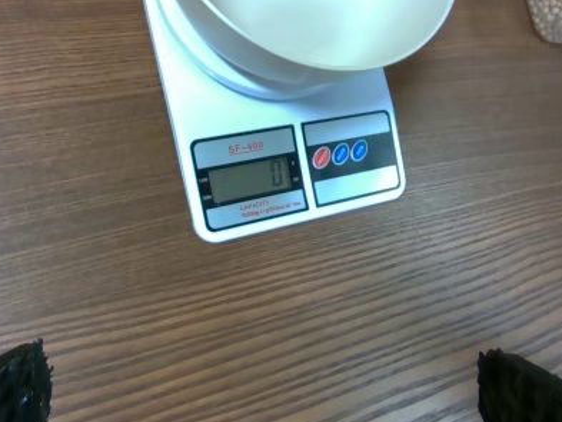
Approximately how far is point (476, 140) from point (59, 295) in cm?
32.1

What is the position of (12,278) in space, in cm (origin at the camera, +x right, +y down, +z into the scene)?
(-14.7, 3.7, 25.1)

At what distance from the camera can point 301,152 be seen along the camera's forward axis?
29.7 cm

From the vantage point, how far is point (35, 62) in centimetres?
26.8

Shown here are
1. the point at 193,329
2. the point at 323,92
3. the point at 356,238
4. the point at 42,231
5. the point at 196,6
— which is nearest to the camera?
the point at 196,6

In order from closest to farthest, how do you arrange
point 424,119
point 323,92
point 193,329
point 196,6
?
point 196,6, point 193,329, point 323,92, point 424,119

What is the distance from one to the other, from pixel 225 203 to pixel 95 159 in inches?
3.19

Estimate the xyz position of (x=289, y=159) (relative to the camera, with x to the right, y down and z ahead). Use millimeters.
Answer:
(5, -32, 294)

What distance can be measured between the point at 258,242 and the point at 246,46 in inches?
5.10

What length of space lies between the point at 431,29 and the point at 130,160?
0.185 meters

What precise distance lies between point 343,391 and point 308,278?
7.9 cm

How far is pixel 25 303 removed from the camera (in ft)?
0.826

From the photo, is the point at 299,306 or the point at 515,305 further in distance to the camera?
the point at 515,305

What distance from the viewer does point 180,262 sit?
28.3 cm

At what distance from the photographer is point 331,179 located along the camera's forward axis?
0.305m

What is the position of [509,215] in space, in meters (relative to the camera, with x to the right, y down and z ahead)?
(0.185, 0.004, 0.375)

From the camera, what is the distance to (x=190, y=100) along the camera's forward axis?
273 millimetres

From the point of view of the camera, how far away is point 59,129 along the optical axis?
268 mm

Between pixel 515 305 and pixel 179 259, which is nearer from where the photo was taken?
pixel 179 259

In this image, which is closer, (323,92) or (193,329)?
(193,329)

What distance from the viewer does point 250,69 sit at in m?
0.247

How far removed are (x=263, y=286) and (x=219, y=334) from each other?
0.040 metres

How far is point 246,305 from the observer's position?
0.964 ft
